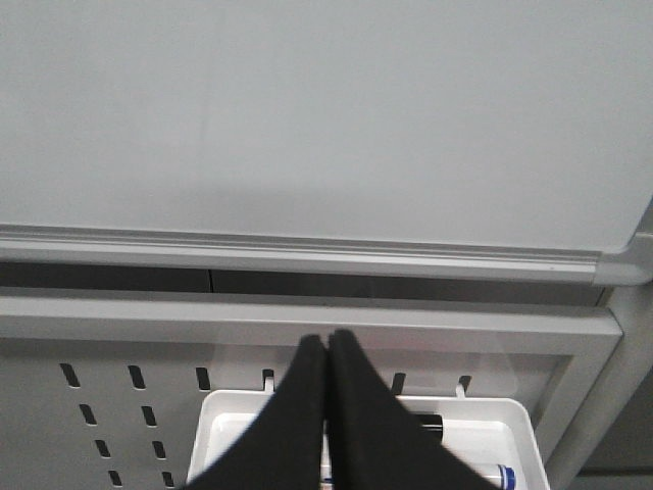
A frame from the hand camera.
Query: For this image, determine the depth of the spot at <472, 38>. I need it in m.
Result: Roughly 0.224 m from the viewpoint.
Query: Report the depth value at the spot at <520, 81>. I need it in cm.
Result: The camera is 23.5 cm from the spot at <520, 81>.
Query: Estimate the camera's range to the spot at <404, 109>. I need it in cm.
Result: It's 24.5 cm away.
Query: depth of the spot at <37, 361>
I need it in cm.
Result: 33.5 cm.
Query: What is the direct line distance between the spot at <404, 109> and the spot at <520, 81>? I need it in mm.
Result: Somewhere around 55 mm.
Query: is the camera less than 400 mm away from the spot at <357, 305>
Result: Yes
